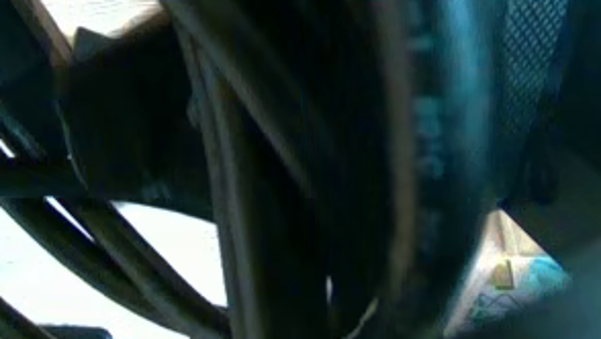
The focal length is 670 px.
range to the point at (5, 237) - 300mm
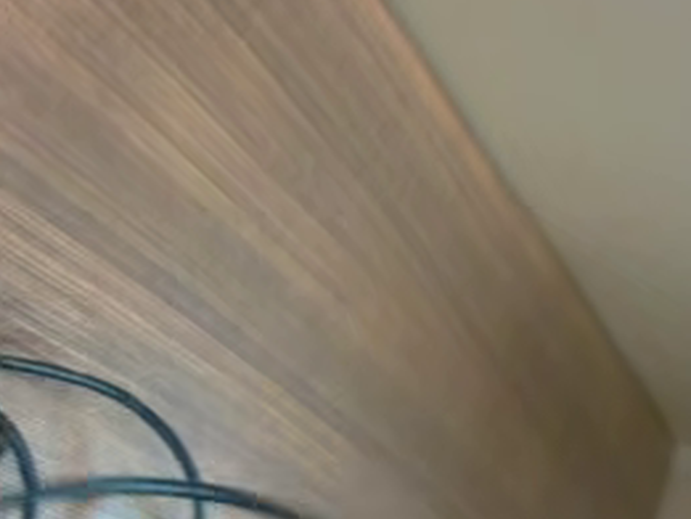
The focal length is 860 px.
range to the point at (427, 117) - 575mm
